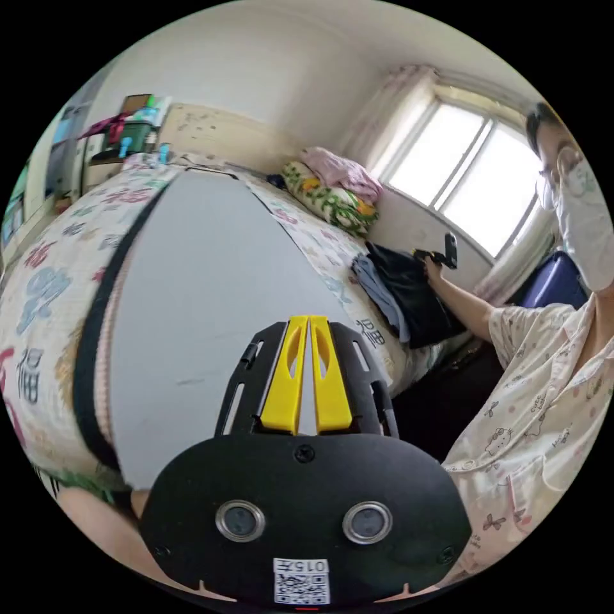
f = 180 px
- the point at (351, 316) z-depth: 648 millimetres
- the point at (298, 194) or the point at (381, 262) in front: the point at (381, 262)
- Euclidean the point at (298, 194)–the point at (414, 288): 1826 millimetres
